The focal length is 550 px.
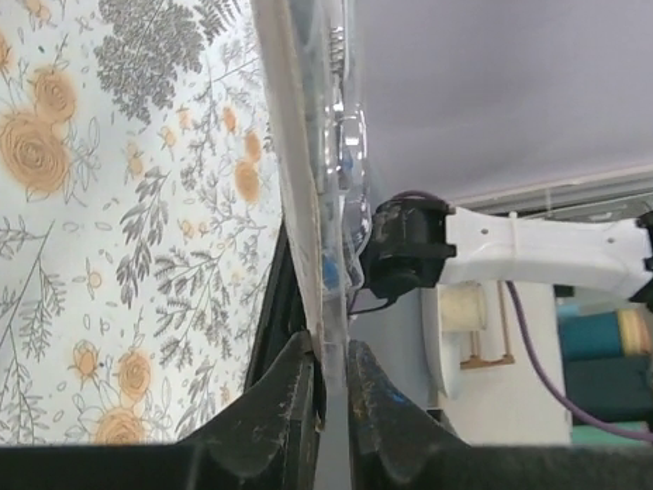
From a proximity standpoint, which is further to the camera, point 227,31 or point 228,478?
point 227,31

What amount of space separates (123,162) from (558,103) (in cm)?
59.4

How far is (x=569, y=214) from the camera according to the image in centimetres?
84.6

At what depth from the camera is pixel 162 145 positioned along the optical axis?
1.333ft

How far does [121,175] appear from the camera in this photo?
0.36 meters

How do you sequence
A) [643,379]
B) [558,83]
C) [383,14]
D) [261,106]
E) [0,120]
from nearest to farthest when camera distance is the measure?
[0,120] → [261,106] → [383,14] → [558,83] → [643,379]

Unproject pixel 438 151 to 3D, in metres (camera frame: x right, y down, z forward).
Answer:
(0.169, -0.140, 0.838)

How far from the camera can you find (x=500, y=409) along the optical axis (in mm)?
2377

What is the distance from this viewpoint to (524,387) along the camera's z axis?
2.37 m

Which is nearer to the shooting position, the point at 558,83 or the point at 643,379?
the point at 558,83

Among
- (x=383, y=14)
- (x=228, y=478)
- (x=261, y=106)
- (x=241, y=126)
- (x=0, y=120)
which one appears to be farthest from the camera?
(x=383, y=14)

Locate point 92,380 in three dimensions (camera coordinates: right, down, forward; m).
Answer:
(-0.134, 0.078, 0.312)

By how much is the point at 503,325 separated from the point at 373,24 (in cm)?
204.5

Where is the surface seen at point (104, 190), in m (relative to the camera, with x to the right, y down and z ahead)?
(-0.138, -0.033, 0.347)

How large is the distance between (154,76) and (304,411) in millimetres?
369

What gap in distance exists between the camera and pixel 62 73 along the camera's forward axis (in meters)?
0.33

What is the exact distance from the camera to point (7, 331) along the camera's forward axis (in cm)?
27.1

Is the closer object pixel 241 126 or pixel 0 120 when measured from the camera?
pixel 0 120

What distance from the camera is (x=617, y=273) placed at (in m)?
0.51

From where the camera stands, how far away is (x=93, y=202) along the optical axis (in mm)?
337

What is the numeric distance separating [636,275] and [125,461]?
0.56m

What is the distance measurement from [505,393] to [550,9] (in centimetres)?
205.7

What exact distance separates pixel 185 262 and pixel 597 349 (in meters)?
2.42
